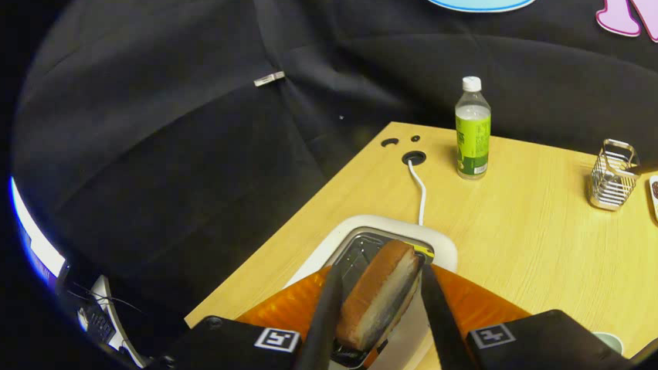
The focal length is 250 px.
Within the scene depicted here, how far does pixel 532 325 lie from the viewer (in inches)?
2.07

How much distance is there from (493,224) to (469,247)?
6.5cm

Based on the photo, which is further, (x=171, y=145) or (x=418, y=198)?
(x=171, y=145)

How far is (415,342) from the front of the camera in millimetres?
124

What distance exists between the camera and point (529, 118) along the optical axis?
1.406ft

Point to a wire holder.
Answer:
(611, 177)

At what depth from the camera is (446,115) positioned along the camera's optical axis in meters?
0.589

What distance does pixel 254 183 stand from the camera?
797mm

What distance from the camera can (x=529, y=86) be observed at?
0.376 metres

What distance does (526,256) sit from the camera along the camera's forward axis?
271 mm

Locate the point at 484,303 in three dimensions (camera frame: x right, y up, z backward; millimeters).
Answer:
(63, -62, -84)

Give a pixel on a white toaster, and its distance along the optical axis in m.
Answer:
(416, 339), 0.125 m

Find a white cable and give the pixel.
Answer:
[422, 208]

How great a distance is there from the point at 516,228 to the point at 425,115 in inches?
17.42

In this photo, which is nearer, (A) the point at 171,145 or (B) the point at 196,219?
(A) the point at 171,145

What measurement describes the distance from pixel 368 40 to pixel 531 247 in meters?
0.647

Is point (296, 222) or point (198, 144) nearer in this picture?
point (296, 222)

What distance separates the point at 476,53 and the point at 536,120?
23.0cm

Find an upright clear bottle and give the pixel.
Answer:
(473, 131)

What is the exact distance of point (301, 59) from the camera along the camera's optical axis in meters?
0.691

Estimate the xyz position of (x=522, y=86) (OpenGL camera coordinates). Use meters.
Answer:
(0.409, 0.244, -0.390)
